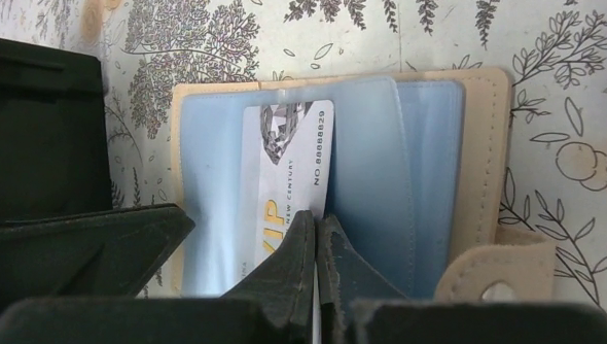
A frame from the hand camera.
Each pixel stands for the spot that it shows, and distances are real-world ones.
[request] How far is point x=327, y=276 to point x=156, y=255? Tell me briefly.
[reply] About 12.1 centimeters, straight-line.
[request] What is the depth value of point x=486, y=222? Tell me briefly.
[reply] It's roughly 11.9 centimeters from the lens.
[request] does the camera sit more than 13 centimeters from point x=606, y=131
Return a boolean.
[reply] False
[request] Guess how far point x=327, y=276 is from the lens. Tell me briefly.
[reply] I'd estimate 9.1 centimeters.
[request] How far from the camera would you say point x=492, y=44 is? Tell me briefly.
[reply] It's roughly 11.8 centimeters from the lens.
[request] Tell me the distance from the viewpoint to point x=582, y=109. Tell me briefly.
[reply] That's 10.2 centimeters.
